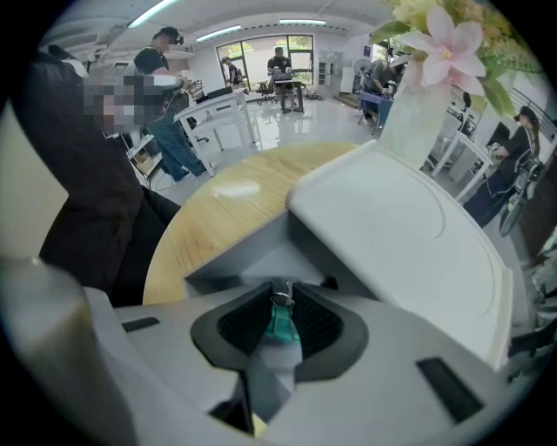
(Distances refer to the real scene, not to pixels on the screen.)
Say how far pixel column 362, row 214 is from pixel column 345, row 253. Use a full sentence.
In the real scene, pixel column 362, row 214 and pixel column 345, row 253 are separated by 3.0 cm, point to point.
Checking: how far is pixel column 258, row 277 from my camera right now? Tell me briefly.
Pixel column 258, row 277 sits 12.9 cm from the camera.
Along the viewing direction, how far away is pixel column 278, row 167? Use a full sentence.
Measured from the camera, pixel column 278, row 167 is 23.4 cm away.
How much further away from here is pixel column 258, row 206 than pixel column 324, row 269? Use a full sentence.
The camera's distance to pixel column 258, row 206 is greater than its distance to pixel column 324, row 269 by 6.3 cm.
